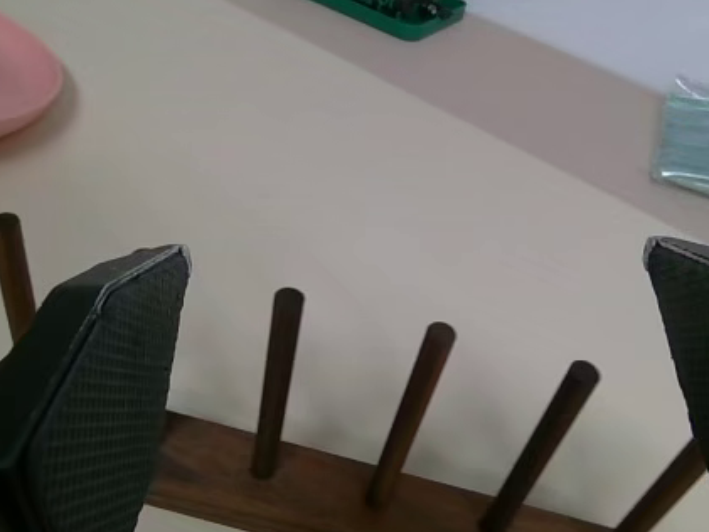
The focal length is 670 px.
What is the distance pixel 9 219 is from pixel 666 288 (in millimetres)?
145

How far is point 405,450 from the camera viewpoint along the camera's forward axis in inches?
7.23

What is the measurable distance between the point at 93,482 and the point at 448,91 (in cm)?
44.6

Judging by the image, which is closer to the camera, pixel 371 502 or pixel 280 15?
pixel 371 502

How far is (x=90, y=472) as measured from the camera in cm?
6.9

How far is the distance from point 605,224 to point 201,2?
35.1 centimetres

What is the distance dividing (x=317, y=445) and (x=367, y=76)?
307 millimetres

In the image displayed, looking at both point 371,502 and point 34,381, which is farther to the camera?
point 371,502

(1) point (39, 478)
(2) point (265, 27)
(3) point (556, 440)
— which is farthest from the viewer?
(2) point (265, 27)

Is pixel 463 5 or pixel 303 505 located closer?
pixel 303 505

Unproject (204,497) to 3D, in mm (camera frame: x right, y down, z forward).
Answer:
(-45, 69, 203)

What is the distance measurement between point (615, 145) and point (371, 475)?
0.344 m

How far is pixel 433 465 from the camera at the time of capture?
242mm

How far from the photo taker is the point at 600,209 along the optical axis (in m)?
0.396

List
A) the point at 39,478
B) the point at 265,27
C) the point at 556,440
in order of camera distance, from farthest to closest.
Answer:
1. the point at 265,27
2. the point at 556,440
3. the point at 39,478

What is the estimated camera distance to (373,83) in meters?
0.466

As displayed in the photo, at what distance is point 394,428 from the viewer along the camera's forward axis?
179 millimetres

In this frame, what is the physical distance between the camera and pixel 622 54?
55.6 cm

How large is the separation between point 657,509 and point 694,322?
0.109 metres

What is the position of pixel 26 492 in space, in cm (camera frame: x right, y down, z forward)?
(-2.8, 2.0, 5.8)

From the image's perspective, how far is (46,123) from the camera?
353 millimetres

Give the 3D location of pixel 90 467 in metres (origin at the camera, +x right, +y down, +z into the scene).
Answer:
(-0.027, 0.021, 0.069)

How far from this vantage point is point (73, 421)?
2.57 inches
